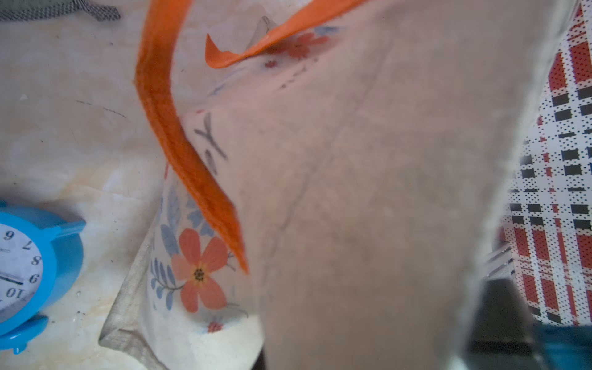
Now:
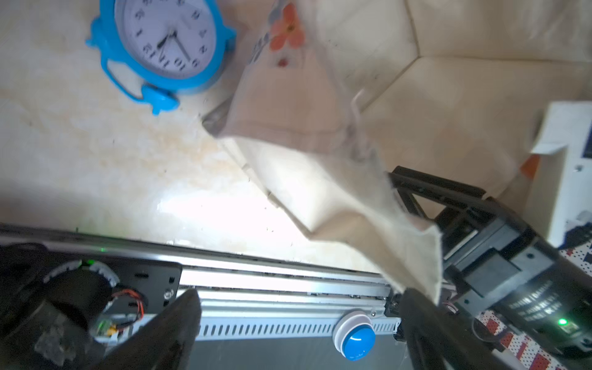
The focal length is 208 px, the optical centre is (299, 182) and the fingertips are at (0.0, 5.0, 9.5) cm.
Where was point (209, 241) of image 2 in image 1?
out of view
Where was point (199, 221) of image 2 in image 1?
out of view
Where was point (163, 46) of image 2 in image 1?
out of view
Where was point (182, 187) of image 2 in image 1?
out of view
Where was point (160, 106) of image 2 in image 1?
[23, 340]
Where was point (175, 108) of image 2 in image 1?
[45, 327]
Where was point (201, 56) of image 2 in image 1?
[37, 267]
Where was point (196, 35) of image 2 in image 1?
[21, 252]
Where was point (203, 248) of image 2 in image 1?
out of view
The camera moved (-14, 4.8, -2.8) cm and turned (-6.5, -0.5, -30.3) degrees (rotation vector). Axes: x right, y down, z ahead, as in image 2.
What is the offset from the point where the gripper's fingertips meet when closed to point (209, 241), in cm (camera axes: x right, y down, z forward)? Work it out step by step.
Match in image 1: out of view, so can't triangulate
Depth by eye ≈ 30.0 cm
Right of the camera ≈ -13.0 cm
Down from the camera ≈ 8.0 cm
Offset = (right, down, depth) − fingertips = (-13.0, 8.0, 30.0) − (0.0, 5.0, 9.5) = (-13.0, 3.0, 20.5) cm
Between the fingers? no
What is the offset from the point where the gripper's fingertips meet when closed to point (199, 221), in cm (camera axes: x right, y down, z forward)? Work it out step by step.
Match in image 1: out of view, so can't triangulate
Depth by eye ≈ 28.9 cm
Right of the camera ≈ -13.8 cm
Down from the camera ≈ 5.1 cm
Offset = (right, down, depth) − fingertips = (-13.8, 5.1, 28.9) − (0.0, 5.0, 9.5) = (-13.8, 0.1, 19.4) cm
Between the fingers? no
